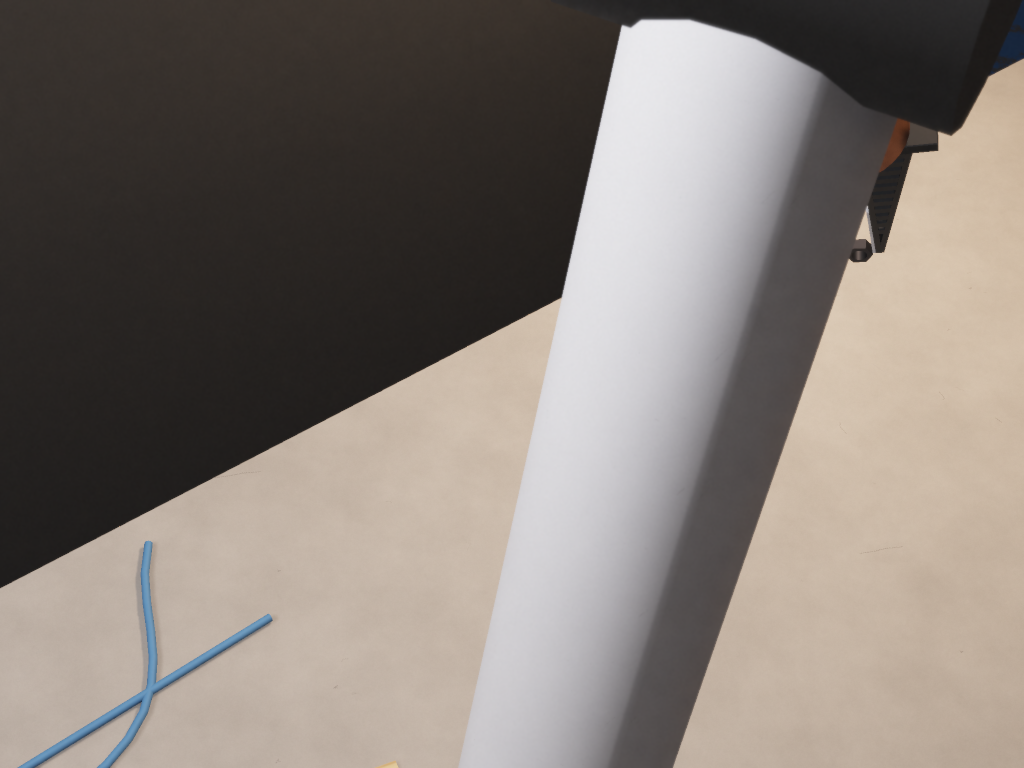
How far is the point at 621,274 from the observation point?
0.405 m

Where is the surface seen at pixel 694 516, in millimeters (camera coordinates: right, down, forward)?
(56, 41, 439)

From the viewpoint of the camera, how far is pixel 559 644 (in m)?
0.478

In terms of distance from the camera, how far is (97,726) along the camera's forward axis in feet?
2.757

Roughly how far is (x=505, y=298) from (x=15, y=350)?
57.3cm

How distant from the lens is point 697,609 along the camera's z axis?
467 mm

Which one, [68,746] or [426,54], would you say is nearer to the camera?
[68,746]

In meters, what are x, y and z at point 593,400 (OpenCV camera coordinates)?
(0.025, 0.005, 0.428)

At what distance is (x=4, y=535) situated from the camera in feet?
4.147

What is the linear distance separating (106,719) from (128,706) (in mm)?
15

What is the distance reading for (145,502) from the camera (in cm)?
136.4

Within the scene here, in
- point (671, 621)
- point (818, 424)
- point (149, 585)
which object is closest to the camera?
point (671, 621)

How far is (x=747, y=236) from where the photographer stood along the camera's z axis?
0.384m

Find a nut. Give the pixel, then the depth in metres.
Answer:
(861, 251), 0.809 metres

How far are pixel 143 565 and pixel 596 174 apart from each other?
600mm

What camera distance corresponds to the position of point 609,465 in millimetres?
434

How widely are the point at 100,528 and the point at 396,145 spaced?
0.456 meters

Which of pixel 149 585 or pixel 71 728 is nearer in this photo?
pixel 71 728
